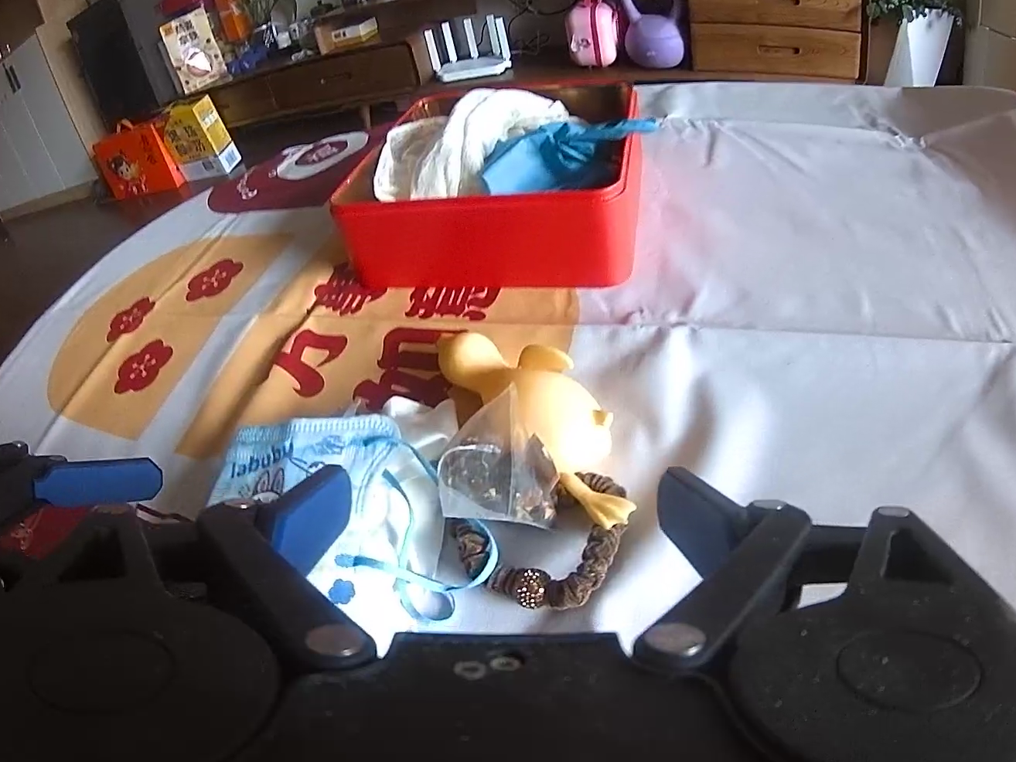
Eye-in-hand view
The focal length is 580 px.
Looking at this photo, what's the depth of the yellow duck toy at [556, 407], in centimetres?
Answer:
Roughly 23.1 centimetres from the viewpoint.
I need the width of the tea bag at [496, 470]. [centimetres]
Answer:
I'd estimate 3.9 centimetres.
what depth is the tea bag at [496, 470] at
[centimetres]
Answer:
20.9 centimetres or so.
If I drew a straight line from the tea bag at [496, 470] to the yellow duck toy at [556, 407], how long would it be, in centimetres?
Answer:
Looks like 3.9 centimetres.
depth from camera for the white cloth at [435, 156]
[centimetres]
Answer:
36.4 centimetres, roughly.
